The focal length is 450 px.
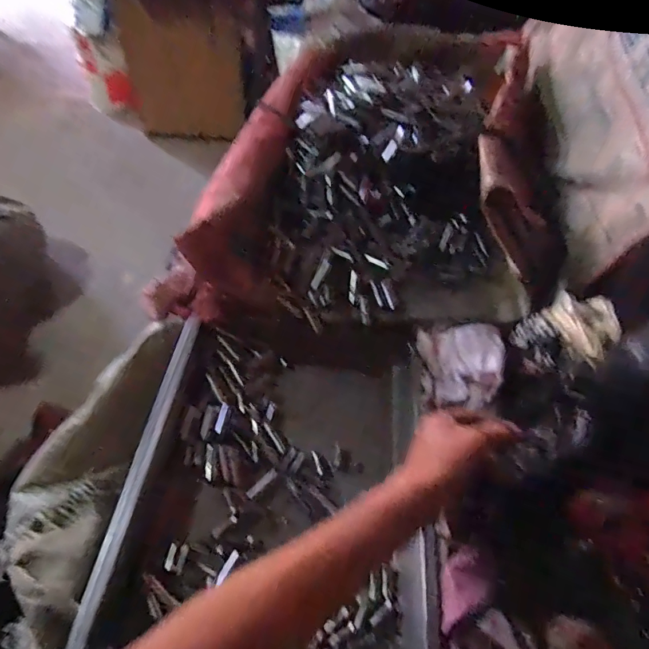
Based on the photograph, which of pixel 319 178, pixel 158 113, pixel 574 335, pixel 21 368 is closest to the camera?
pixel 574 335

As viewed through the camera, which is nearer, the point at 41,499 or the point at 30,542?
the point at 30,542

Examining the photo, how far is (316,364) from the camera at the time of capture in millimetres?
528

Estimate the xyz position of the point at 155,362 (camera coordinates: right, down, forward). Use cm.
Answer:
(-19.3, 4.4, 51.2)

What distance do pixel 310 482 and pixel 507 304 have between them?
305mm

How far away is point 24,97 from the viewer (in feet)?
4.954

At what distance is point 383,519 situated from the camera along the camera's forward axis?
0.304 m

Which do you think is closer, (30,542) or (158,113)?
(30,542)

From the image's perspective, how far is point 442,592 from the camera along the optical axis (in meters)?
0.378

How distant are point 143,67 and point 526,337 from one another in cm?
141.5

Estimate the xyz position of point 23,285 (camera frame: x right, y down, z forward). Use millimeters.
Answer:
(-748, -96, 1109)

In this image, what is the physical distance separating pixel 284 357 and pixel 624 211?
0.378 m

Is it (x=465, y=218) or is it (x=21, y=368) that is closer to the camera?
(x=465, y=218)

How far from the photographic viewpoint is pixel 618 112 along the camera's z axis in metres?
0.465

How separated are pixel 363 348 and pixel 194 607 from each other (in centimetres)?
32.7

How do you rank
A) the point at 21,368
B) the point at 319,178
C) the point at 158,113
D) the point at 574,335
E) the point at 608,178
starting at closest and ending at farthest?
1. the point at 574,335
2. the point at 608,178
3. the point at 319,178
4. the point at 21,368
5. the point at 158,113

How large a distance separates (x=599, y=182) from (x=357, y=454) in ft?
1.258

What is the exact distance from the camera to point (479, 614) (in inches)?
14.20

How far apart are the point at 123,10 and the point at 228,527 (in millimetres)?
1425

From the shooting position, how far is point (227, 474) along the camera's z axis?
0.452 meters

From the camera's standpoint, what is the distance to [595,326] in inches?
14.86

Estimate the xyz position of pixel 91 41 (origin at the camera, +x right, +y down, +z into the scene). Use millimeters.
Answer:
(-828, -1007, 1588)

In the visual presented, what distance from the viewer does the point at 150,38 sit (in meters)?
1.284
